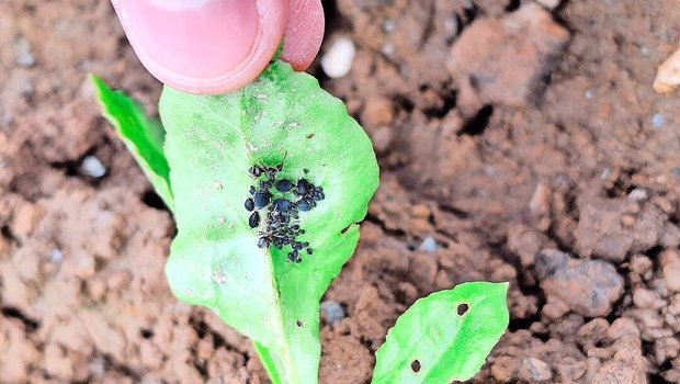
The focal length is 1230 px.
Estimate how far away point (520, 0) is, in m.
0.17
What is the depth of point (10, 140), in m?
0.17
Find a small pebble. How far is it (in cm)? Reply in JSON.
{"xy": [339, 58], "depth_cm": 17.0}
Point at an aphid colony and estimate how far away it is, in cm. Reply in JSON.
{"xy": [280, 210], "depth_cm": 14.6}
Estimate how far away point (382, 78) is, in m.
0.17
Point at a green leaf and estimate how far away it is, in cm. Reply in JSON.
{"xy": [137, 136], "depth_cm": 15.5}
